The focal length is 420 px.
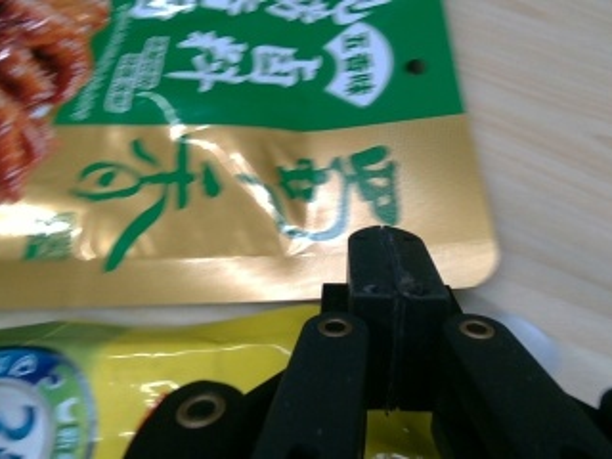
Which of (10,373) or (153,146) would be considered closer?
(10,373)

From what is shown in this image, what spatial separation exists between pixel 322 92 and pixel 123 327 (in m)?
0.096

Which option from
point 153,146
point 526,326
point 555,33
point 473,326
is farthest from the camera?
point 555,33

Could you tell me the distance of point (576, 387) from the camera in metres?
0.100

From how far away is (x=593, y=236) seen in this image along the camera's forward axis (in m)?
0.118

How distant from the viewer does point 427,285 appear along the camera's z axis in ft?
0.243

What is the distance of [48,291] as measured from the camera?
0.120 meters

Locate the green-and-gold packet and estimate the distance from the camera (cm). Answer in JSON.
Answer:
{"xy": [251, 144], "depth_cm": 13.5}

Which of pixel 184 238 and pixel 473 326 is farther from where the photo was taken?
pixel 184 238

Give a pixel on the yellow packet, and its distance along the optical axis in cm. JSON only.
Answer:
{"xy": [79, 383], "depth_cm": 11.0}

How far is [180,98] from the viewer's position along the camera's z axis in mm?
144

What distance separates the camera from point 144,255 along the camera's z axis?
0.402ft

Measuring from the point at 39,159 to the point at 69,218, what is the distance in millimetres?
23

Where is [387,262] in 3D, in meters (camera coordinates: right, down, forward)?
(0.016, 0.007, 0.082)

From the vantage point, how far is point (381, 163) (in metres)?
0.128

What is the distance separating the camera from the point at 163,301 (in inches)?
4.59

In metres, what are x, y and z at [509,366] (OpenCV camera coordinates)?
(0.030, 0.020, 0.058)

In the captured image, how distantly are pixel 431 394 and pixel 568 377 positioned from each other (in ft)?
0.173

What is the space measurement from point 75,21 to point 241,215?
0.109 metres
